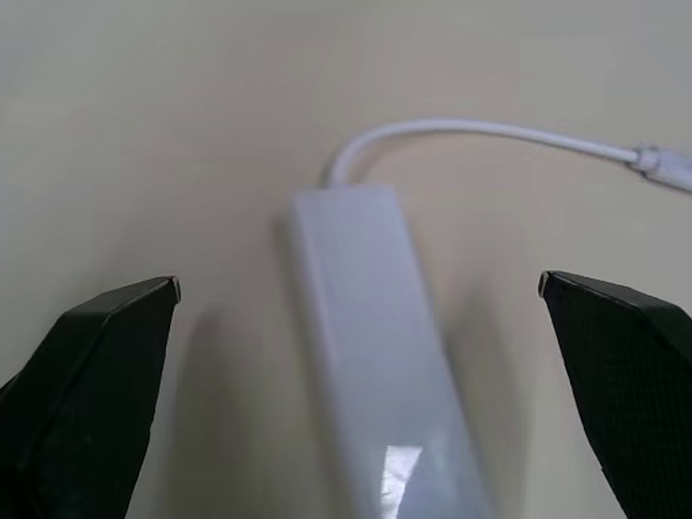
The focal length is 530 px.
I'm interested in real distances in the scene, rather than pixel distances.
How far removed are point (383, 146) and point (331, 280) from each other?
0.044 meters

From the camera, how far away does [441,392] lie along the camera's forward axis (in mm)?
110

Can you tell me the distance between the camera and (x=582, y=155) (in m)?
0.155

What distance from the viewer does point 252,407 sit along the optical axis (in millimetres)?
111

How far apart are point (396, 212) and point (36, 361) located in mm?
81

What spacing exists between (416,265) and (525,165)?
52mm

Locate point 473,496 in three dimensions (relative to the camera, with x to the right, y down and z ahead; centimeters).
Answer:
(2.5, 4.6, 10.4)

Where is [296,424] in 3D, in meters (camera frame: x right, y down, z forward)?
(-0.010, 0.034, 0.111)

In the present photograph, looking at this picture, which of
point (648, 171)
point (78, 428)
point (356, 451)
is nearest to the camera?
point (78, 428)

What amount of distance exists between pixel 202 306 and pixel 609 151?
0.123m

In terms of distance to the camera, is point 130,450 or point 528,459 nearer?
point 130,450

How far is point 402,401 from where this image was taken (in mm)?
109

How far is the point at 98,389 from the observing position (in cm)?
6.6

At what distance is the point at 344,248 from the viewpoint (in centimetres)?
11.9

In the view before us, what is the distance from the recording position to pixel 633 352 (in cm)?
7.4

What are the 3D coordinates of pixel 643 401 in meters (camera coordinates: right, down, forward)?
(0.040, 0.019, 0.071)

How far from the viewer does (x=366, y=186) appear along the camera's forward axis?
0.125 meters

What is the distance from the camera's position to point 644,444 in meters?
0.071

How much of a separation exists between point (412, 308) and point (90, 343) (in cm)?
6.8

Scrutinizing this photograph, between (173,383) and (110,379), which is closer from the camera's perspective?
(110,379)

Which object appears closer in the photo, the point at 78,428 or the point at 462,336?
the point at 78,428

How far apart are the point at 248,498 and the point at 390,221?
0.214 ft

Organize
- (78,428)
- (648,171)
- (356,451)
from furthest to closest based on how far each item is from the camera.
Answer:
(648,171) → (356,451) → (78,428)
